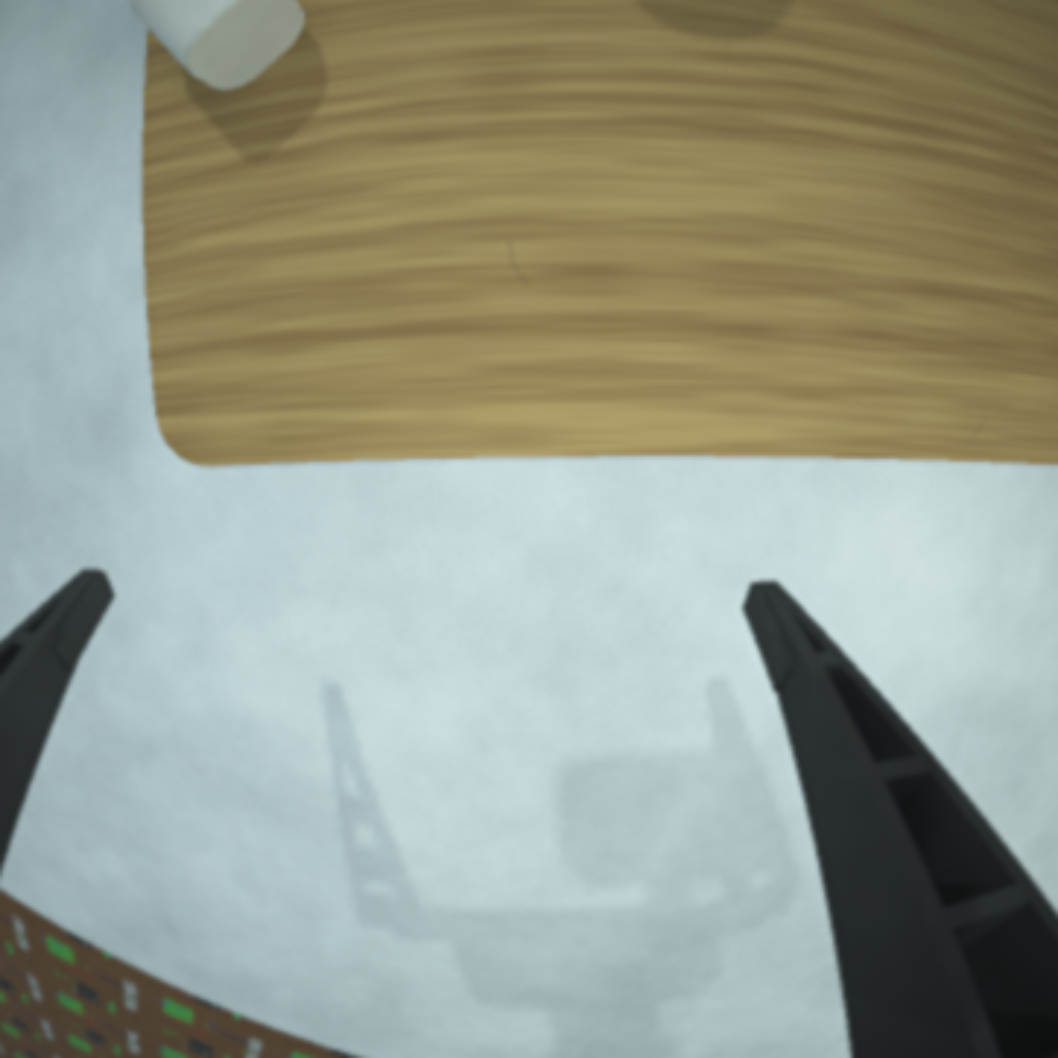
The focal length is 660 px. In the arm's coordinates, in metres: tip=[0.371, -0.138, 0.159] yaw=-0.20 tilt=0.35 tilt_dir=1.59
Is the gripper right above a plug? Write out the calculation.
Plug: pixel (214, 10)
Going straight down, the gripper lands at: (466, 483)
Gap right in the image ≈ -0.053 m
Gap up in the image ≈ 0.115 m
Image right, in the arm's axes = (cos(yaw), sin(yaw)) = (cos(-0.20), sin(-0.20)) = (0.980, -0.199)
Image up, in the arm's axes = (-sin(yaw), cos(yaw)) = (0.199, 0.980)
Move = gap right × image right + gap up × image up = -0.053 × (0.980, -0.199) + 0.115 × (0.199, 0.980) = (-0.029, 0.123) m
Target = tip + move = (0.371, -0.138) + (-0.029, 0.123) = (0.342, -0.015) m
Distance to move = √((-0.029)² + 0.123²) = 0.126 m
Lined up (within 0.02 m)? 0.126 ≥ 0.02, so no
